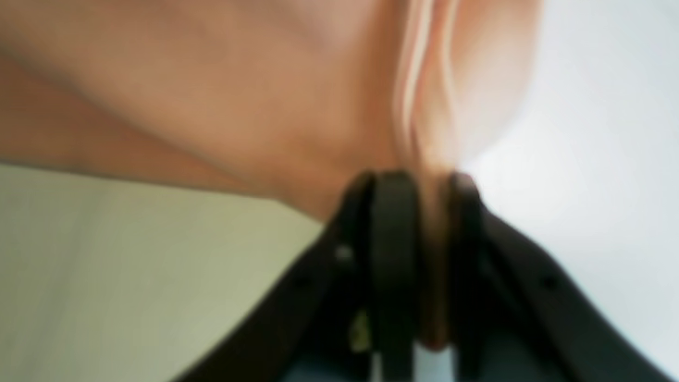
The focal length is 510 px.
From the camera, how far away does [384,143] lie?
12.4 centimetres

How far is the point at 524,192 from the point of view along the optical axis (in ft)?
0.39

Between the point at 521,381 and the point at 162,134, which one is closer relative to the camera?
the point at 521,381

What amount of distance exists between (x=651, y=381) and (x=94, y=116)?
0.14 m

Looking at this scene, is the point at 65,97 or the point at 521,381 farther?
the point at 65,97

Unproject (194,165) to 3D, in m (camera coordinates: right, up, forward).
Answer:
(-0.035, 0.006, 0.138)

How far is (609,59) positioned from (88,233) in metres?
0.15

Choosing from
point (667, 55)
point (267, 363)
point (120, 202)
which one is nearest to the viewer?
point (267, 363)

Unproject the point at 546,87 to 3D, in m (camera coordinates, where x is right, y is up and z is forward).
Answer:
(0.049, 0.024, 0.115)

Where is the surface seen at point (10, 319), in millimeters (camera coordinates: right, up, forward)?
(-98, -40, 169)

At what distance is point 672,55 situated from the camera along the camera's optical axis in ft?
0.36

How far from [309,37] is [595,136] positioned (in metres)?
0.07

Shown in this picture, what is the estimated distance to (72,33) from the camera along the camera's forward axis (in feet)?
0.47

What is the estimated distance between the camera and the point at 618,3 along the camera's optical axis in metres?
0.12

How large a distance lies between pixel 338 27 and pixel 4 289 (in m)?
0.13

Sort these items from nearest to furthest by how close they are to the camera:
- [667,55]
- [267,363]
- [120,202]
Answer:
1. [267,363]
2. [667,55]
3. [120,202]

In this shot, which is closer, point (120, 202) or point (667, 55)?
point (667, 55)

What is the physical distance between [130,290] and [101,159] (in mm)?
38

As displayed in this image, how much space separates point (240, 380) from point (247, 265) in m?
0.08

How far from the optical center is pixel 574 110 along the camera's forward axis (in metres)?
0.12

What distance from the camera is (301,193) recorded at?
129 millimetres

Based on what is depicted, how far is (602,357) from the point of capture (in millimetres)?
60

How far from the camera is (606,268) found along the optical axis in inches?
4.48
